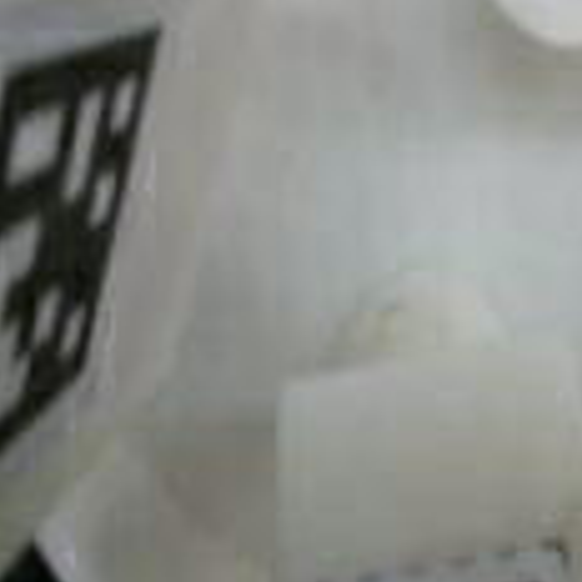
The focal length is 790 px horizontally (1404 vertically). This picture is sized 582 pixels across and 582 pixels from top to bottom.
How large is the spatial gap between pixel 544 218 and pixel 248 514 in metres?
0.05

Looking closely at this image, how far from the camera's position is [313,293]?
0.12 metres

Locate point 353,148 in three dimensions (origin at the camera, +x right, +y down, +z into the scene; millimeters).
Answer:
(9, -12, 114)

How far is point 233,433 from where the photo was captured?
0.408 ft

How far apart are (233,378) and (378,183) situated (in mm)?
28

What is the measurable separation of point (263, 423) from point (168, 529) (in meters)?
0.02

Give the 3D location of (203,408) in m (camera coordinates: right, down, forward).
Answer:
(-0.013, 0.010, 0.125)

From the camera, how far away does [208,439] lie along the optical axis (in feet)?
0.41

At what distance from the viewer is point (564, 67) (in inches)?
4.24

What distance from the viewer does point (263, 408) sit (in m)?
0.12

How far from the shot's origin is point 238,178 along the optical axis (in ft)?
0.39

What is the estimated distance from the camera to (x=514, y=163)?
0.364 ft

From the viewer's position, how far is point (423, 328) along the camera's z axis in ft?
0.37

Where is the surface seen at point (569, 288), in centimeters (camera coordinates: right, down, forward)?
(4.1, 0.0, 11.3)

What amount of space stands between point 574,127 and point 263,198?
1.79 inches

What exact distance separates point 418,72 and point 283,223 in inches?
0.92

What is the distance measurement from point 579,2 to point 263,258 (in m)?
0.05

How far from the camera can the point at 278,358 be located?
0.399 ft
